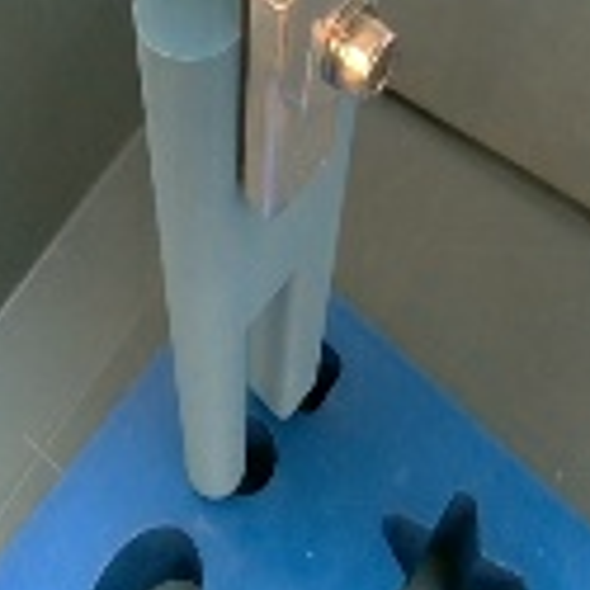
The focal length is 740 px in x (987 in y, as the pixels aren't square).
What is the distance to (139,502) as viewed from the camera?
246mm

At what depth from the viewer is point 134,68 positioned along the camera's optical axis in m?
0.361

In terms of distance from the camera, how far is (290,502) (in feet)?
0.819

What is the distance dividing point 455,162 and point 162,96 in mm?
274

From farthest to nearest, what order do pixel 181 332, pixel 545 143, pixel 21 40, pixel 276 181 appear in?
pixel 545 143 > pixel 21 40 > pixel 181 332 > pixel 276 181

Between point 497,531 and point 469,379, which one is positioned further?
point 469,379

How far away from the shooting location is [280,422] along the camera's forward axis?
0.260 meters

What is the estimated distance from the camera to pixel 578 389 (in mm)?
326

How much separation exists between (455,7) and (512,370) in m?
0.134

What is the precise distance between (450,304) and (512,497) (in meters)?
0.098

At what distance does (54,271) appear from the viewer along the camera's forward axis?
0.339m

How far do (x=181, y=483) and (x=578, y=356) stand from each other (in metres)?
0.181

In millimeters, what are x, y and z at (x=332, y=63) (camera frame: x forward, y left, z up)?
(115, -6, 27)

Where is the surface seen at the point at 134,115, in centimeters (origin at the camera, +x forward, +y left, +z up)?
(37.1, 8.3, 6.9)

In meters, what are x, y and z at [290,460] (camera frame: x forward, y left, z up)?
(0.256, 0.002, -0.042)

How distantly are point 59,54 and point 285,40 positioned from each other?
9.51 inches

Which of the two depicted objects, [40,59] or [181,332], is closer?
[181,332]

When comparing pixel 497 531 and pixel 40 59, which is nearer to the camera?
pixel 497 531

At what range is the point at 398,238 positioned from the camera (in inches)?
13.92

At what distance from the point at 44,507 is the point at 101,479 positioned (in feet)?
0.067

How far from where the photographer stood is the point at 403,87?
0.382m

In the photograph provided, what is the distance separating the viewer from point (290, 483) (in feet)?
0.828

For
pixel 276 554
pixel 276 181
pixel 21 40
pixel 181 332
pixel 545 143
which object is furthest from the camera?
pixel 545 143
